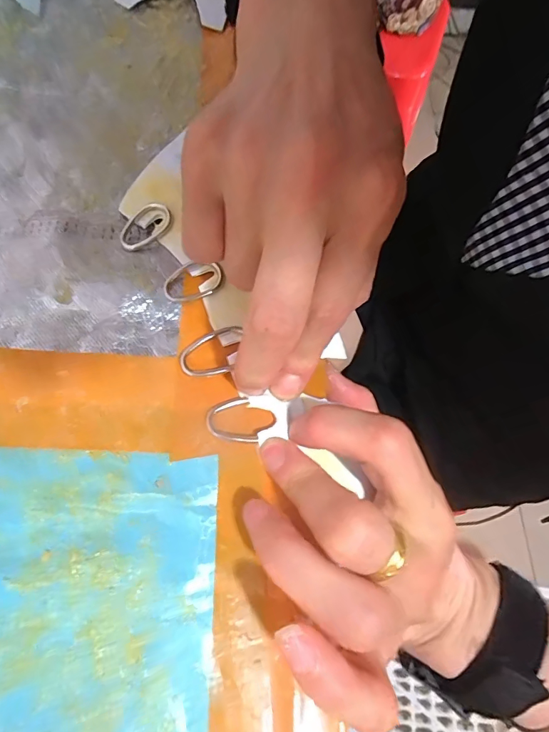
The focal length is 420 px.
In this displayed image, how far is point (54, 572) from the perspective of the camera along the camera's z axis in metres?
0.145

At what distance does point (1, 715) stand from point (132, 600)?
5.1 centimetres

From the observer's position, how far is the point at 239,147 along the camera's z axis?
0.129m

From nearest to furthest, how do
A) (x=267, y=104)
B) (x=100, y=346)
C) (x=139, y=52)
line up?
(x=267, y=104) < (x=100, y=346) < (x=139, y=52)

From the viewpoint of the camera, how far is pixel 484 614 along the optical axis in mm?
206

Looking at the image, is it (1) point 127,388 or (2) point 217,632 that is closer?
(2) point 217,632

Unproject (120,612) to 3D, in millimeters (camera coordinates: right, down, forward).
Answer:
(-55, 86, 144)

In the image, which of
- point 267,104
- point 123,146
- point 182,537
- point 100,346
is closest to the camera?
point 267,104

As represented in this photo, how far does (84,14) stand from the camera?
0.841 feet

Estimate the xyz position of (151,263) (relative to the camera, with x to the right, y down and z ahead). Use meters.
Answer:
(-0.062, -0.051, 0.196)

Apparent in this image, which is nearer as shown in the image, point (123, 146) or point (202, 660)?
point (202, 660)

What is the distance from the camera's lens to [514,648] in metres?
0.198

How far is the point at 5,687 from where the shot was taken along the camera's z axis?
13.3 cm

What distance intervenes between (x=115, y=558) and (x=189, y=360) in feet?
0.269

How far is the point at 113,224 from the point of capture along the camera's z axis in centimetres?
20.4

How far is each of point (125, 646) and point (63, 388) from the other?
3.86 inches

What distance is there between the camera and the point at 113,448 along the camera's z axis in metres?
0.165

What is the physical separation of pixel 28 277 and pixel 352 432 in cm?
16.1

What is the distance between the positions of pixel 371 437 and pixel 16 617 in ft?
0.450

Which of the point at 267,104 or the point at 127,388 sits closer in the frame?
the point at 267,104

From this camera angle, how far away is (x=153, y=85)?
24.3 centimetres

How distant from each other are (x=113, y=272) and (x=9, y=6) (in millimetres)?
218

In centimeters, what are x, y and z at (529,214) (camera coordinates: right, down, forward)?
(13.1, -8.1, 23.2)
